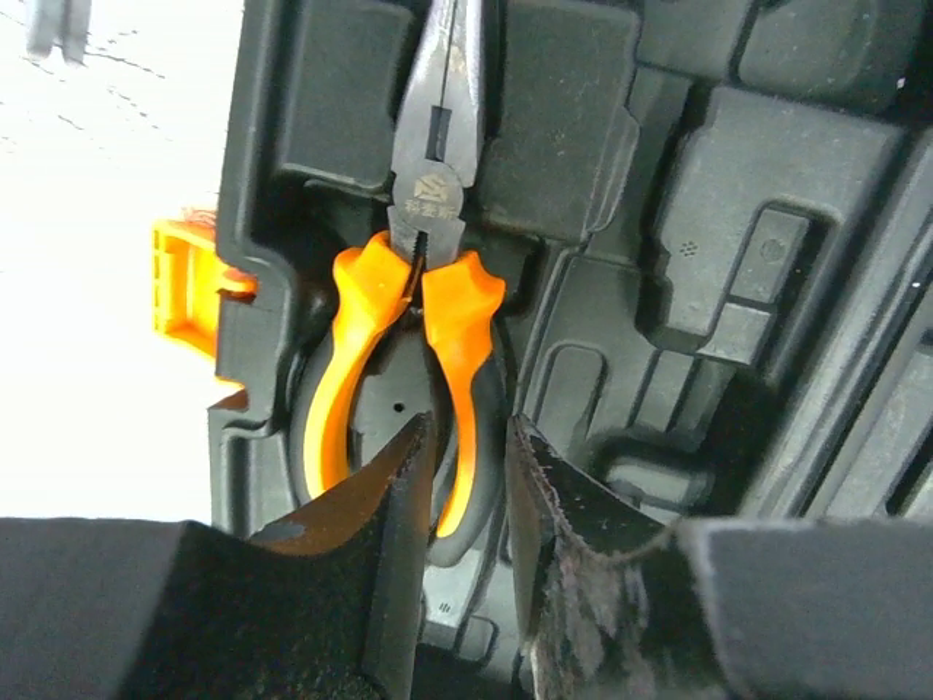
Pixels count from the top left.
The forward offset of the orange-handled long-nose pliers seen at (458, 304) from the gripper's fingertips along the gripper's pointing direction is 1 centimeter.
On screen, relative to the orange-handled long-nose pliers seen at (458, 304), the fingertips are lower.
